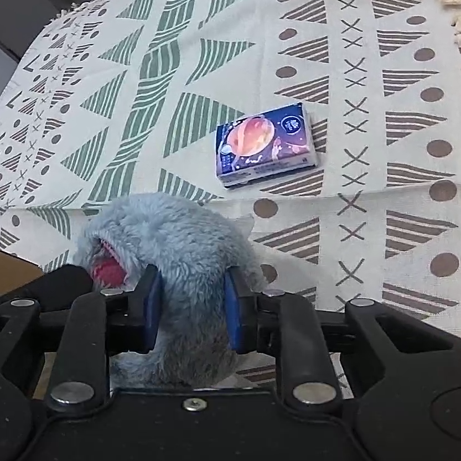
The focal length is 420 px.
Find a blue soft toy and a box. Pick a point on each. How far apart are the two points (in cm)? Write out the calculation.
Blue soft toy: at (190, 242), depth ≈ 13.6 cm
Box: at (264, 145), depth ≈ 29.3 cm
Gap in the image plane ≈ 6.7 cm
Depth gap = 29.3 - 13.6 = 15.7 cm
Straight-line distance = √(gap in the image plane² + depth gap²) = √(6.7² + 15.7²) = 17.1 cm
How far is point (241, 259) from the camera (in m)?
0.135
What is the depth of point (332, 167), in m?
0.281
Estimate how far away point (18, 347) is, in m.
0.070
